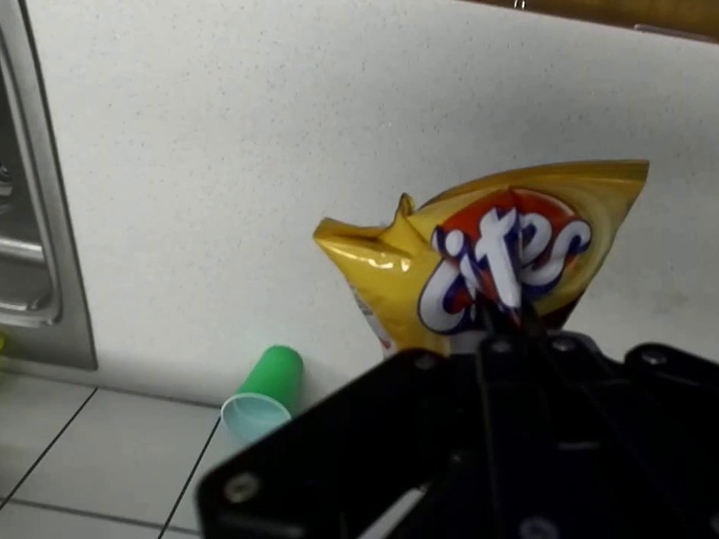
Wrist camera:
farther one between the packet at <389, 281> and pixel <574, 79>: Pixel <574, 79>
range to pixel <230, 296>: 30 in
closer one (pixel <544, 90>, pixel <334, 177>): Pixel <544, 90>
distance from camera to pixel <93, 275>: 31 in
pixel <582, 34> distance from viewpoint: 20 in
